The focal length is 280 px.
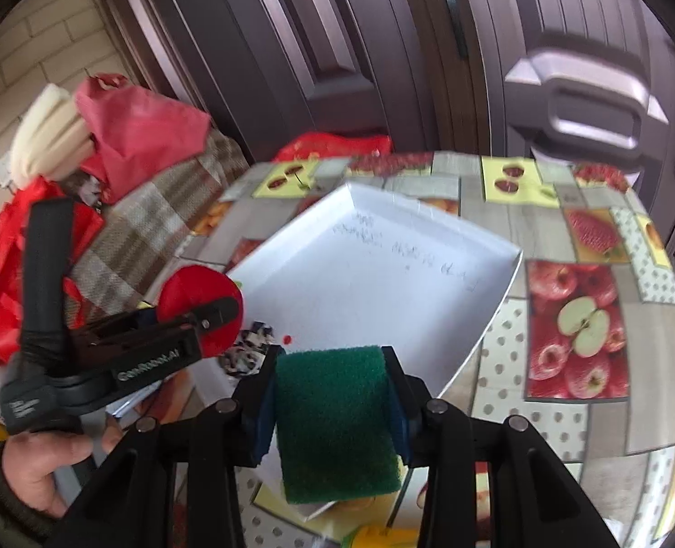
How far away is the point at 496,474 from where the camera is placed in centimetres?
5.3

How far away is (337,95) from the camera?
0.65m

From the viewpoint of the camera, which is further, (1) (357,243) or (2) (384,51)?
(2) (384,51)

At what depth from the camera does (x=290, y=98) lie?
0.70m

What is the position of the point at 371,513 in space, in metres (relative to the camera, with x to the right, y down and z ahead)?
(0.028, 0.187, 0.158)

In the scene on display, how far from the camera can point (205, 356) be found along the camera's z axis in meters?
0.18

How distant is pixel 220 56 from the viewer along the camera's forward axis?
52.4 cm

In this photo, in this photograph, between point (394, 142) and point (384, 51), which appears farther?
point (394, 142)

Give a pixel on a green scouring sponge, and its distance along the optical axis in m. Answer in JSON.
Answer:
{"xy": [335, 420], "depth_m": 0.087}

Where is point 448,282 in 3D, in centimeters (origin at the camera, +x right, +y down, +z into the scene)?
(11.6, 0.8, 27.6)

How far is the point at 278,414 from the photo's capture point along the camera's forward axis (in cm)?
8.8

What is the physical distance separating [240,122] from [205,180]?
0.699 feet

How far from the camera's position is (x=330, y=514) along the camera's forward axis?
0.16 metres

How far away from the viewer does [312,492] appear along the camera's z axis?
0.240ft

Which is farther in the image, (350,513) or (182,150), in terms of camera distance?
(182,150)

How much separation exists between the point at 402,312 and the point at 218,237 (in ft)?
1.15

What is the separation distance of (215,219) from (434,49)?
1.765 ft

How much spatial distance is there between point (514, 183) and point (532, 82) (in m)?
0.35
